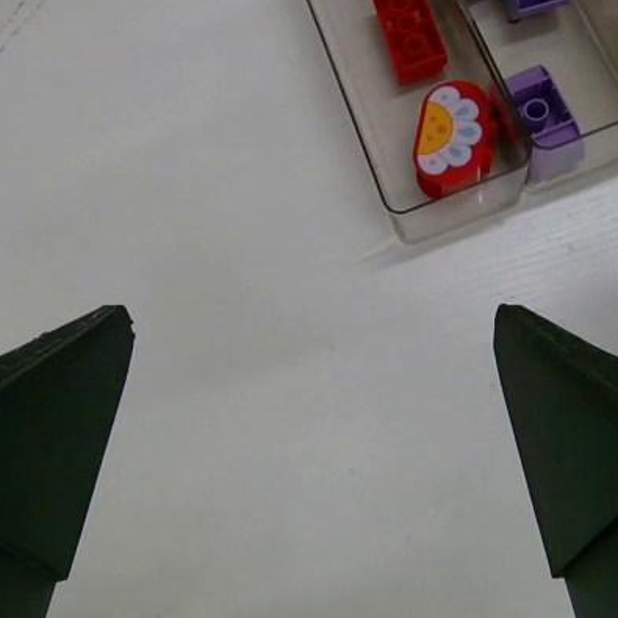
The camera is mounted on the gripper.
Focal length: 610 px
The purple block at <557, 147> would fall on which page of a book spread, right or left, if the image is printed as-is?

Right

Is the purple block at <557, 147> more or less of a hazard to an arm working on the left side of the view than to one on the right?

Less

